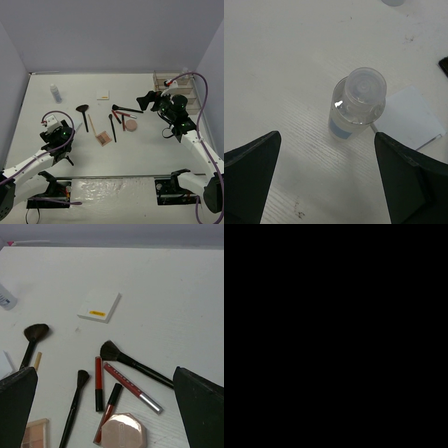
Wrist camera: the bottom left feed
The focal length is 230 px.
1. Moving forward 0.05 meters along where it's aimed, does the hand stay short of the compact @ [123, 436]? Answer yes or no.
No
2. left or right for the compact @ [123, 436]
Right, I think.
